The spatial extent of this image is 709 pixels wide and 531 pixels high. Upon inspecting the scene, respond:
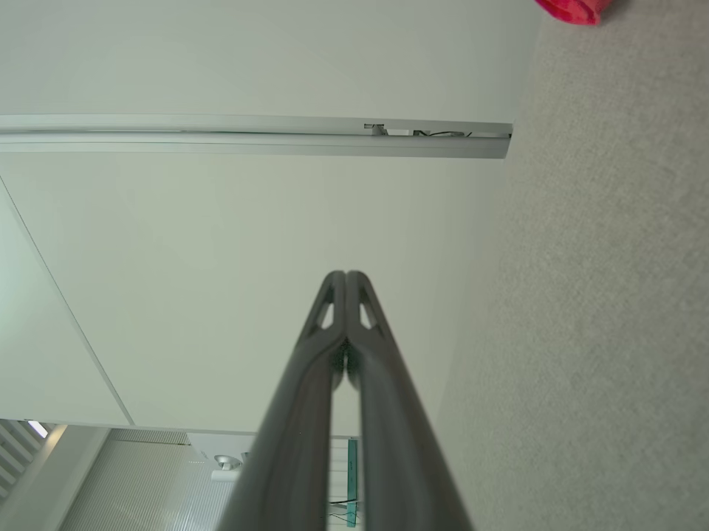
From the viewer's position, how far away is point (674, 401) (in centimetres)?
15.9

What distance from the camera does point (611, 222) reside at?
0.199 m

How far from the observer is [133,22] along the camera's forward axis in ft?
1.798

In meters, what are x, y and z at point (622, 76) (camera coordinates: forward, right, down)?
(0.191, 0.145, -0.103)

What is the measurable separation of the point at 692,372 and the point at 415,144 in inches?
22.58

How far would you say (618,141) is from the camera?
0.639 feet

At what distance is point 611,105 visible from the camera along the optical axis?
0.656 feet

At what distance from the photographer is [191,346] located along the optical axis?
0.978 m

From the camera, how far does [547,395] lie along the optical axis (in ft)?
0.846

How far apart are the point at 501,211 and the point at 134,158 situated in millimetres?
670

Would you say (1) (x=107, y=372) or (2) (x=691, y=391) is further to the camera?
(1) (x=107, y=372)

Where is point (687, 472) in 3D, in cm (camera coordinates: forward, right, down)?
(15.2, 14.5, 9.0)

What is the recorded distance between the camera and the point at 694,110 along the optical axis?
0.491ft

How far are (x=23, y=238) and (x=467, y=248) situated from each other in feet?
3.315

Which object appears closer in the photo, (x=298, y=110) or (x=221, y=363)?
(x=298, y=110)

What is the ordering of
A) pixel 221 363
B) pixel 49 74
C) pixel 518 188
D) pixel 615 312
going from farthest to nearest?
pixel 221 363 → pixel 49 74 → pixel 518 188 → pixel 615 312

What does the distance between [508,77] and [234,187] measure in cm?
53.1

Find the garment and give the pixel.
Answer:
(570, 9)
